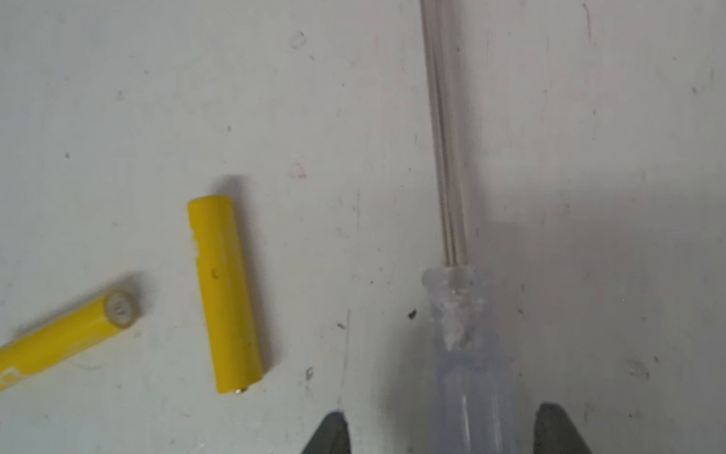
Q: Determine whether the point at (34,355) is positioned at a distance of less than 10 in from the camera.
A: yes
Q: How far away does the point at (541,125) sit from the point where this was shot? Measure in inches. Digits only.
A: 3.9
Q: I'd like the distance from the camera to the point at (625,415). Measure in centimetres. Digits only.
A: 9.4
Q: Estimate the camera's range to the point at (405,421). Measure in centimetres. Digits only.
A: 10.9
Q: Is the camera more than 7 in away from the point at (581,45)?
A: no
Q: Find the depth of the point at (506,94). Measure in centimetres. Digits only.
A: 10.2
